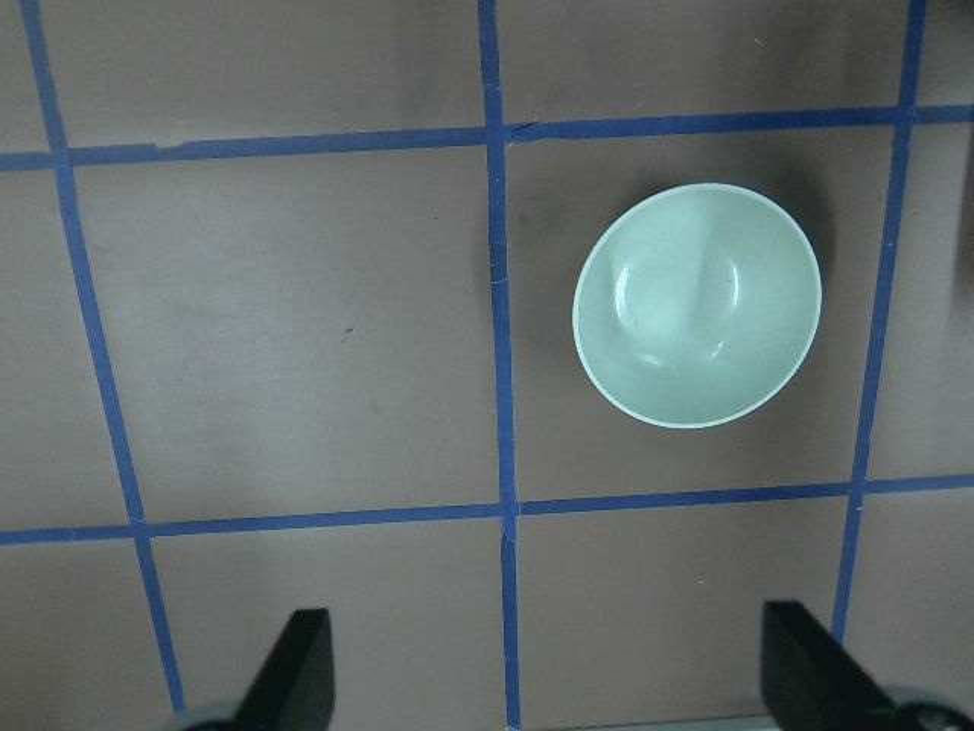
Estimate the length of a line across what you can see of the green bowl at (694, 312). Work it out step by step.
True size ≈ 13.3 cm
Opposite edges: (606, 396), (787, 215)
Apparent size = √((787 - 606)² + (396 - 215)²) = 256 px
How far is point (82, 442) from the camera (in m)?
0.450
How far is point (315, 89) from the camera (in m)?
0.390
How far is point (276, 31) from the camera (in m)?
0.380
